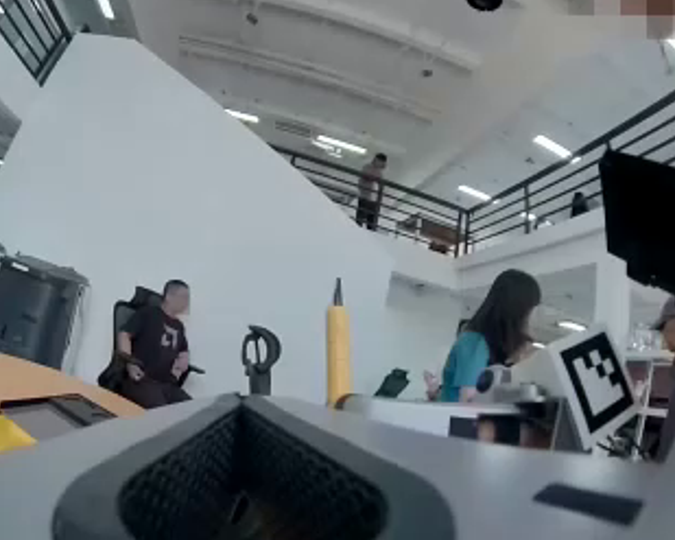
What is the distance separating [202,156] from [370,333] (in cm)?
231.1

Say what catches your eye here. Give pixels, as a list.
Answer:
- box (49, 414)

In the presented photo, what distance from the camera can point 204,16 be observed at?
199.42 inches

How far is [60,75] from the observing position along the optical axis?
2.501 meters

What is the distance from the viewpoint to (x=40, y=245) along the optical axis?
2.243 metres

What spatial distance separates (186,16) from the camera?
16.538 feet

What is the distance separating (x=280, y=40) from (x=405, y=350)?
6.254 meters

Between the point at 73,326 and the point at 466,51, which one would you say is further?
the point at 466,51

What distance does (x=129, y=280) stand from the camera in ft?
8.154

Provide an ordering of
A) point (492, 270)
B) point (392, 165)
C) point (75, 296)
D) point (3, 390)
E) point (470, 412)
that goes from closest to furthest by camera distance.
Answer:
point (470, 412) → point (3, 390) → point (75, 296) → point (492, 270) → point (392, 165)

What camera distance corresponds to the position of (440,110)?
6.524 metres

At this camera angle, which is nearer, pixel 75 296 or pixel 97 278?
pixel 75 296

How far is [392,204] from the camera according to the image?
542.6 cm

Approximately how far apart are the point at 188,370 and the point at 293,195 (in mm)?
1820

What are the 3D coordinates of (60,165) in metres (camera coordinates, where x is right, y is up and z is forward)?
(-2.699, 1.019, 2.400)

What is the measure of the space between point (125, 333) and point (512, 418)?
2.397 m

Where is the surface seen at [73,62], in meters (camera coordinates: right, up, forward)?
(-2.963, 2.452, 2.569)

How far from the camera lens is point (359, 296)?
3129mm
